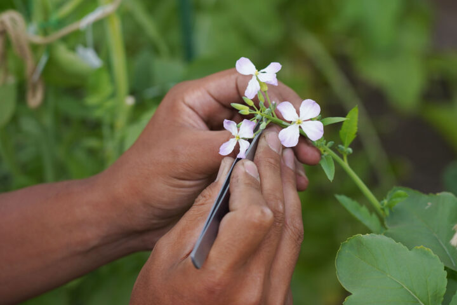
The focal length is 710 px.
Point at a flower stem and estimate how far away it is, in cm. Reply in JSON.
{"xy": [343, 166], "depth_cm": 50.9}
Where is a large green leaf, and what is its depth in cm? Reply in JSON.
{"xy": [389, 272], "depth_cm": 45.4}
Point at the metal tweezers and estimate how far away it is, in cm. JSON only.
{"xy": [218, 211], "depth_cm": 46.9}
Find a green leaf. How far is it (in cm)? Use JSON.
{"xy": [361, 213], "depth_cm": 50.8}
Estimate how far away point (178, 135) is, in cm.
58.1
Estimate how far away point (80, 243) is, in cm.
63.7
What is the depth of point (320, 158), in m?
0.523
